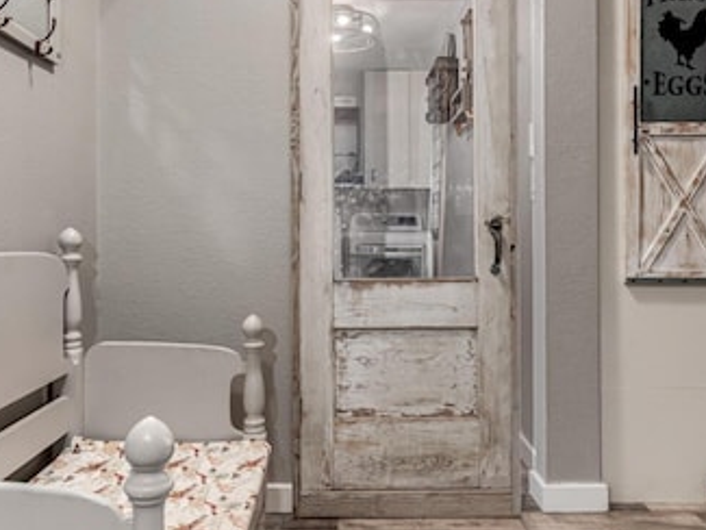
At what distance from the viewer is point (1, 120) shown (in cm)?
183

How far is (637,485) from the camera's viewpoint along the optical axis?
275cm

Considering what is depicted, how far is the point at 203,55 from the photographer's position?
8.46 ft

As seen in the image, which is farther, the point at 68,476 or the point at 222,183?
the point at 222,183

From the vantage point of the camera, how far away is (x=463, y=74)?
2.62m

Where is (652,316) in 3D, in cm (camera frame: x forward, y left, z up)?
(272, -109, -18)

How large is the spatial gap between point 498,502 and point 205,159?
1582 millimetres

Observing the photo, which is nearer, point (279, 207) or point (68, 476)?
point (68, 476)

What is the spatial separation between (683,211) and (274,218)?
1.46m

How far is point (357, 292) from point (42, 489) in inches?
68.3

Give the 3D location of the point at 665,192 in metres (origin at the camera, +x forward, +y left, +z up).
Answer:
(2.67, -1.13, 0.27)

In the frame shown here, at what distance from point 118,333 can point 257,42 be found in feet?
3.71

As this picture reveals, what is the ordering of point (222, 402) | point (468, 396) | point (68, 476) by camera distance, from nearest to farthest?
point (68, 476), point (222, 402), point (468, 396)

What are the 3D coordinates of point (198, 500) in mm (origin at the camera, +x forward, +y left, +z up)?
(1802, 367, -557)

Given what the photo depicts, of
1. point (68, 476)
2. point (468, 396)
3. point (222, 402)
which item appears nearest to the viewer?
point (68, 476)

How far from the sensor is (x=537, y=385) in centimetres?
279

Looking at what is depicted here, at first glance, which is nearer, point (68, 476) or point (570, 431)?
point (68, 476)

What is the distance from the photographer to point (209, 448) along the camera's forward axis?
7.22 ft

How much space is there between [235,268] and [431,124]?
33.8 inches

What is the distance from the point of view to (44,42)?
6.75 feet

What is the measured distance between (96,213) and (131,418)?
0.77 m

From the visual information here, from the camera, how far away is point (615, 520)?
103 inches

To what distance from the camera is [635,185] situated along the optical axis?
2.67m
